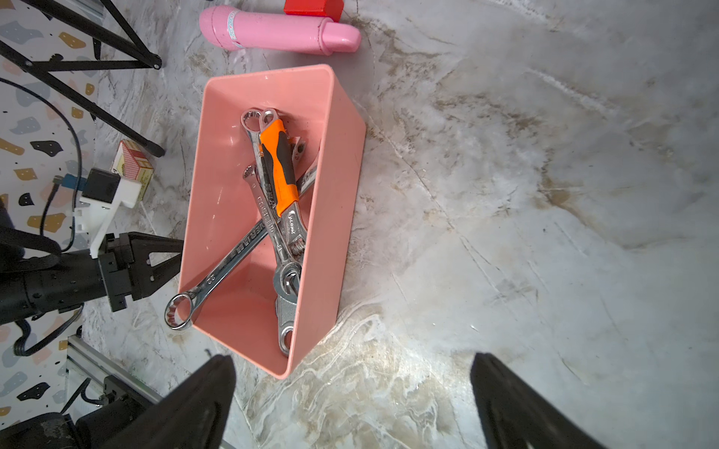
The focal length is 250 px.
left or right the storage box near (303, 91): Left.
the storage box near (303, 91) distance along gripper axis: 19.5 centimetres.
